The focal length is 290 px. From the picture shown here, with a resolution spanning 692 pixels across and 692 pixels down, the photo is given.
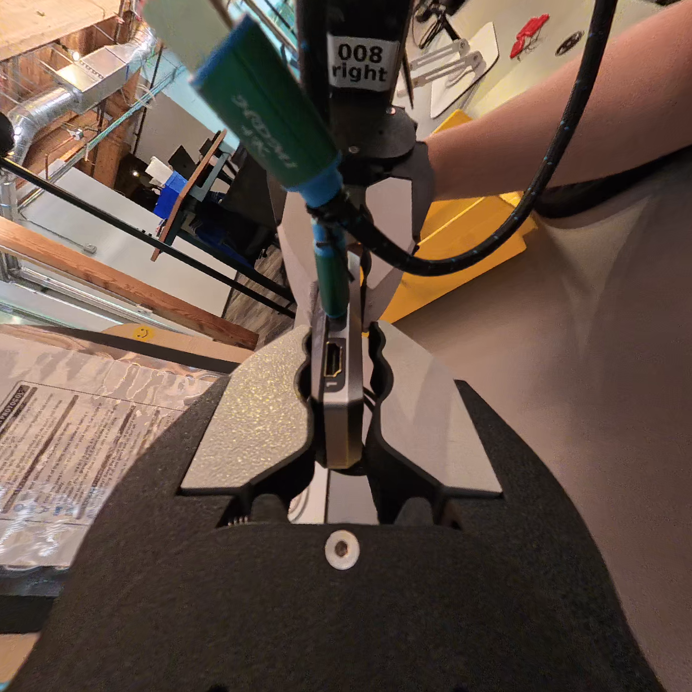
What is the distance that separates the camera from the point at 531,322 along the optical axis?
30.0 centimetres

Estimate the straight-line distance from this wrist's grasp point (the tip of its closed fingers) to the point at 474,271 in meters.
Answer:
0.288

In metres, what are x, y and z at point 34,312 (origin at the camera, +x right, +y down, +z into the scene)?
(-3.365, -0.364, 3.132)

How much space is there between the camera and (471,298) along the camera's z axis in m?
0.373

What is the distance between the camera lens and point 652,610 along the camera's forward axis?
0.173 metres

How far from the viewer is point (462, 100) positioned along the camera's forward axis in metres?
0.662

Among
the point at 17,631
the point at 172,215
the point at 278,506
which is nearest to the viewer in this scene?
the point at 278,506

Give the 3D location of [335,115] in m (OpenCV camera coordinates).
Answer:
(-0.007, -0.139, 0.175)

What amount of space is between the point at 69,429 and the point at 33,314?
4216mm

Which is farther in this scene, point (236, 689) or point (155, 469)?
point (155, 469)

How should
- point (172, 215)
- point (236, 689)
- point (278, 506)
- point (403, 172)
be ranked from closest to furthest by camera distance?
point (236, 689)
point (278, 506)
point (403, 172)
point (172, 215)

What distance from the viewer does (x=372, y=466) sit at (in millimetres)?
79

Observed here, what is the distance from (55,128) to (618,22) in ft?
20.124

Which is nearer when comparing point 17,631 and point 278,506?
point 278,506

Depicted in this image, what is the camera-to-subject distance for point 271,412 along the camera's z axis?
3.18 inches

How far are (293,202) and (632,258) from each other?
0.983ft

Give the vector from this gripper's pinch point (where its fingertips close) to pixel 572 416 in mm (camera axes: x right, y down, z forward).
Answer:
(190, 67, 98)

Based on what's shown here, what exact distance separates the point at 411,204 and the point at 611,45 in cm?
22.5

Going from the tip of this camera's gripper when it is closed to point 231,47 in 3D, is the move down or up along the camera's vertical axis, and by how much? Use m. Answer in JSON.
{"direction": "up", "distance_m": 0.041}

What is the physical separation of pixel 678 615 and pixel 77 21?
623.3cm

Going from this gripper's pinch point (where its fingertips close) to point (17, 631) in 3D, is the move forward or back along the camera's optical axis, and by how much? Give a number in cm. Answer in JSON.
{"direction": "forward", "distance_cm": 9.4}

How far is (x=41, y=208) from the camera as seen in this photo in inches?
161.43

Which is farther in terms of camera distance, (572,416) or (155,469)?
(572,416)

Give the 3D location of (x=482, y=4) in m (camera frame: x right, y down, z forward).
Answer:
(0.376, -0.944, 0.803)

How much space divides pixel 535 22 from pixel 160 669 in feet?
3.082

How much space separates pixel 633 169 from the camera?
0.274 m

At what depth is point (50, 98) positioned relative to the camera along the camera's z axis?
10.285 ft
